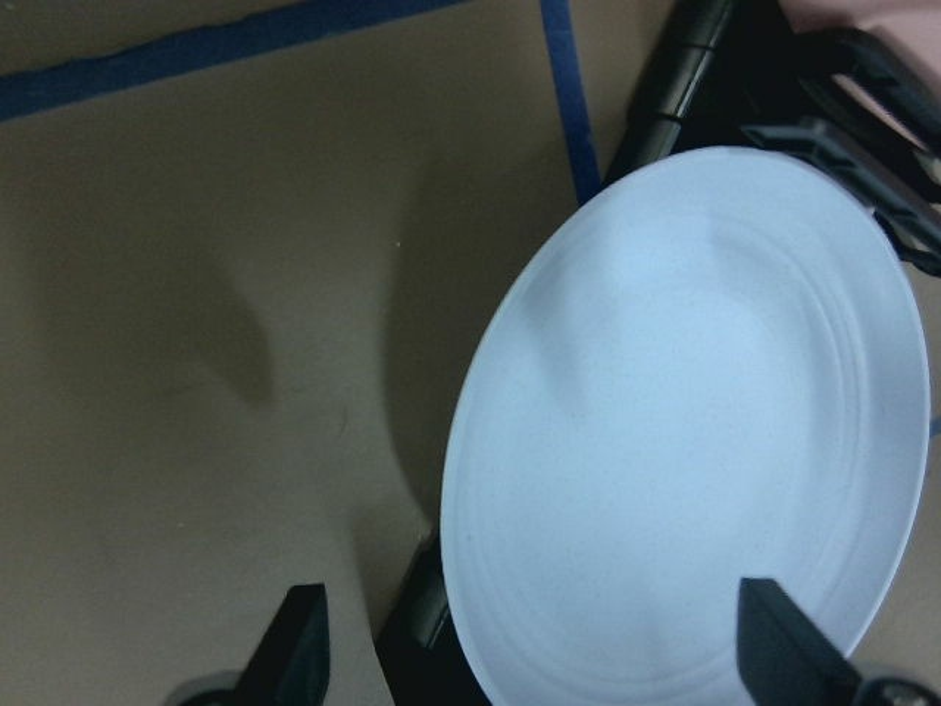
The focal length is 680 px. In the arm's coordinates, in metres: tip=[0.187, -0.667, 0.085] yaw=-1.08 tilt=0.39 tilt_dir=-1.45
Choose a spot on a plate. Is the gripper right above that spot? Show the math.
Plate: pixel (691, 415)
Spot straight below the gripper: (468, 522)
Error right in the picture: about 0.096 m
Error up in the picture: about 0.011 m
Picture right, in the arm's axes = (cos(yaw), sin(yaw)) = (cos(-1.08), sin(-1.08)) = (0.471, -0.882)
Picture up, in the arm's axes = (-sin(yaw), cos(yaw)) = (0.882, 0.471)
Move = error right * picture right + error up * picture up = 0.096 * (0.471, -0.882) + 0.011 * (0.882, 0.471) = (0.055, -0.079) m
Target = tip + move = (0.187, -0.667) + (0.055, -0.079) = (0.242, -0.746) m
Length of the move = sqrt(0.055^2 + (-0.079)^2) = 0.096 m
Lined up (within 0.02 m)? 0.096 >= 0.02, so no
